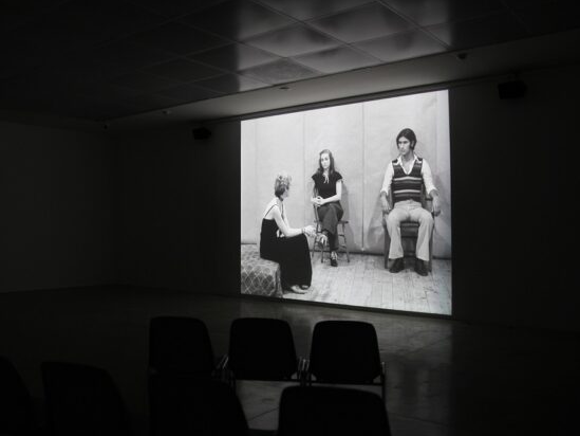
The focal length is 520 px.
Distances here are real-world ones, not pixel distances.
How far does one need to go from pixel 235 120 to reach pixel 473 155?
4274 mm

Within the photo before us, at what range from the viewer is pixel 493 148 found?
6.93m

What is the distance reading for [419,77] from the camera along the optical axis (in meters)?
6.98

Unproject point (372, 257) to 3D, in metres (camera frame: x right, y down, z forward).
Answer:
(1.21, 0.58, 7.77)

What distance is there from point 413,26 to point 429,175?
267 centimetres

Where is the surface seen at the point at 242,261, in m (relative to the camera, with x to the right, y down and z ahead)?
(-0.85, 0.78, 9.34)

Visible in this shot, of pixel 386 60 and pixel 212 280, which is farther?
pixel 212 280

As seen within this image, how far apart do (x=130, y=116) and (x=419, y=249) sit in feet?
18.0

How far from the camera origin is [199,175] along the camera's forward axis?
32.7 ft

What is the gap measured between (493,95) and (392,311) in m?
3.23

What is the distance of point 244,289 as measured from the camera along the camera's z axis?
366 inches

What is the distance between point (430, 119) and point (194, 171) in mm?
4635

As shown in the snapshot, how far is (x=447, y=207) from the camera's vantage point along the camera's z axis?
7.26m

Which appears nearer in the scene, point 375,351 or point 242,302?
point 375,351

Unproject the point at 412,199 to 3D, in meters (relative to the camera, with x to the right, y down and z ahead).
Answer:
(1.72, -0.26, 7.46)

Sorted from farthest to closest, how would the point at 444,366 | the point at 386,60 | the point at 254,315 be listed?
the point at 254,315, the point at 386,60, the point at 444,366

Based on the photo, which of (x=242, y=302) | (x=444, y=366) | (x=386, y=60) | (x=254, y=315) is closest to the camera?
(x=444, y=366)

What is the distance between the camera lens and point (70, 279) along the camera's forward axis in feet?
34.7

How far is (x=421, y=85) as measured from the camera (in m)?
7.37

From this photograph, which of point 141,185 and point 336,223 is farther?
point 141,185

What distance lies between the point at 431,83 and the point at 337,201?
2.19m

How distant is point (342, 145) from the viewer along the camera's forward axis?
8.11 meters

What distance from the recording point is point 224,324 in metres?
6.72
